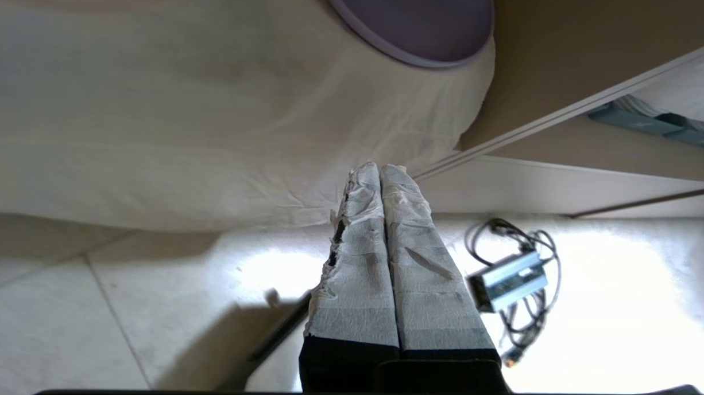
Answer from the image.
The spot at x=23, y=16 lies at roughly 21 cm from the camera.
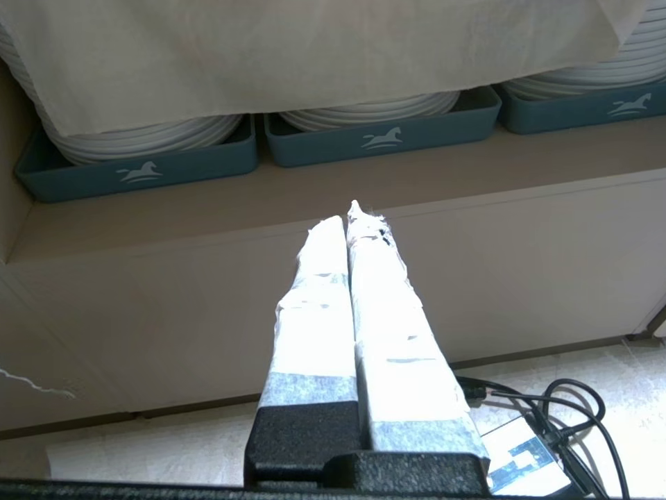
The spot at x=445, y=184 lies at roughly 47 cm from the camera.
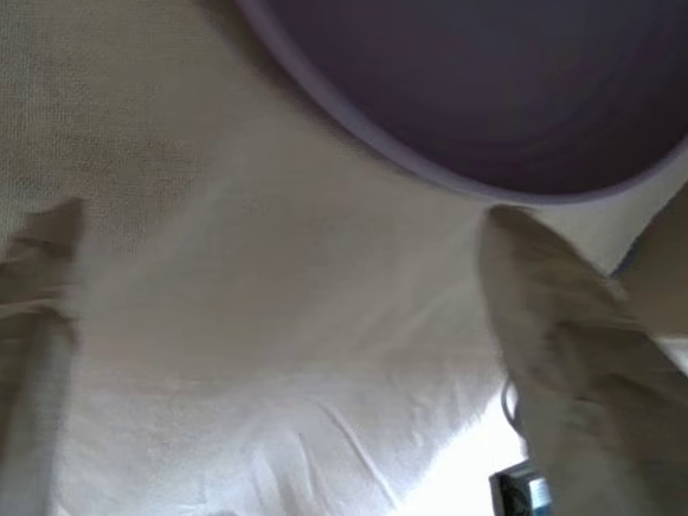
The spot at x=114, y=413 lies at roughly 23 cm from the camera.
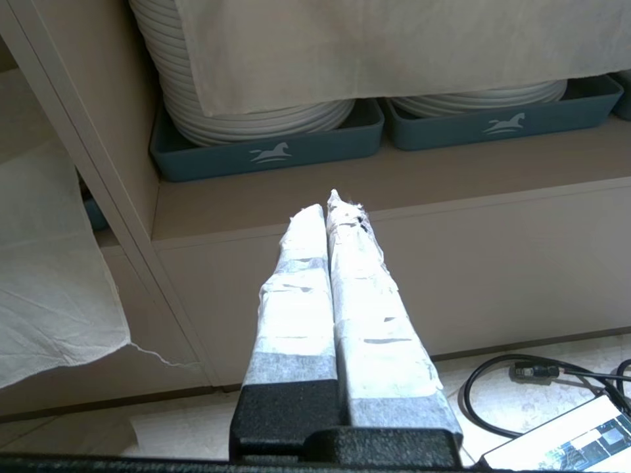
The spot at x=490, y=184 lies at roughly 45 cm from the camera.
